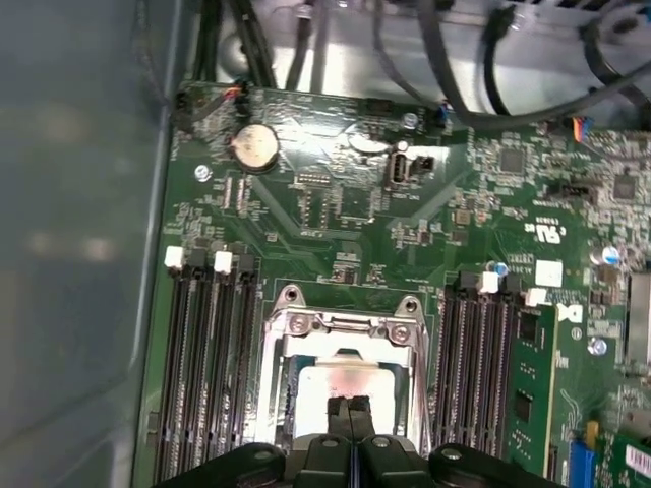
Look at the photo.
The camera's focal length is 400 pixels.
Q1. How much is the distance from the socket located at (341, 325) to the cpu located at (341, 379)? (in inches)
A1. 0.9 inches

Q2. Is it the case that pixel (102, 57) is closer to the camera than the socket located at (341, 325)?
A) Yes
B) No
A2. A)

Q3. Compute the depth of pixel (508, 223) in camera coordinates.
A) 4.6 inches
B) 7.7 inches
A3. B)

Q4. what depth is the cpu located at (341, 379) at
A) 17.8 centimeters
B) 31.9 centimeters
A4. A)

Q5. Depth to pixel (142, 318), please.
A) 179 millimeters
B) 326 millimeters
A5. A)

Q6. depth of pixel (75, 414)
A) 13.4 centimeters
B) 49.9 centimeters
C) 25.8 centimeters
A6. A)

